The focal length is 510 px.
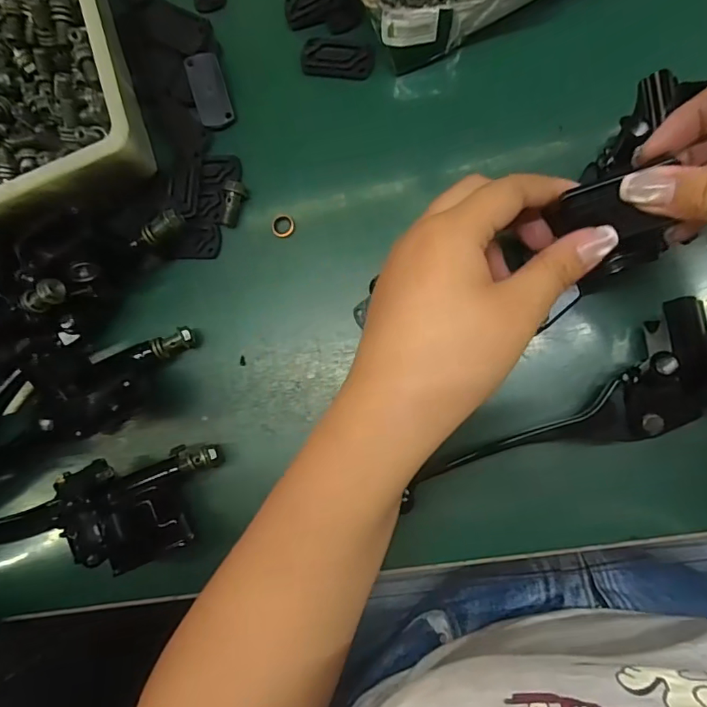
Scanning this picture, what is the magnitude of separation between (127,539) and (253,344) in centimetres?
14.3

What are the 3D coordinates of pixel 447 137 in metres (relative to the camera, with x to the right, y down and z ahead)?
(0.070, -0.162, 0.381)

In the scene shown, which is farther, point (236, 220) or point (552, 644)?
point (236, 220)

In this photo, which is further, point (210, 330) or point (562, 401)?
point (210, 330)

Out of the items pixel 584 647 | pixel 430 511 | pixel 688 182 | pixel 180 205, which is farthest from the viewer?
pixel 430 511

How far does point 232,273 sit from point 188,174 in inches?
2.86

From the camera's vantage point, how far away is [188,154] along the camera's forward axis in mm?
346

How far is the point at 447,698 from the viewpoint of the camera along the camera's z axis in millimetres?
168

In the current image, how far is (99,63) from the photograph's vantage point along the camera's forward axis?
0.292m

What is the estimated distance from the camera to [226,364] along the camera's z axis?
1.123ft

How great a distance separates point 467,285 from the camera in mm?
199

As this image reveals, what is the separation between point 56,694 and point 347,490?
28.2 centimetres

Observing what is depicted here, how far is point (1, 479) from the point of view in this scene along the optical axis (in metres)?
0.364

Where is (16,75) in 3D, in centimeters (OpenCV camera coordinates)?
(-21.9, -18.0, 33.1)

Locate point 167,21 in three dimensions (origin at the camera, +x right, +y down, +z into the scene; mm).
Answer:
(-127, -228, 350)

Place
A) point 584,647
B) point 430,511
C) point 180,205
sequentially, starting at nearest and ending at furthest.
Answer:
point 584,647, point 180,205, point 430,511

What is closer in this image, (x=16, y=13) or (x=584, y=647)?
(x=584, y=647)

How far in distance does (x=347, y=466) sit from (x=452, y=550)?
0.326 metres

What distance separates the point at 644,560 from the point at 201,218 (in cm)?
36.7

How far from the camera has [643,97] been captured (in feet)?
0.886

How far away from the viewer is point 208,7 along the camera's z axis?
0.356 meters

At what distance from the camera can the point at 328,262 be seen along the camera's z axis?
35.5 cm

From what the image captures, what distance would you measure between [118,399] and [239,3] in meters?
0.283
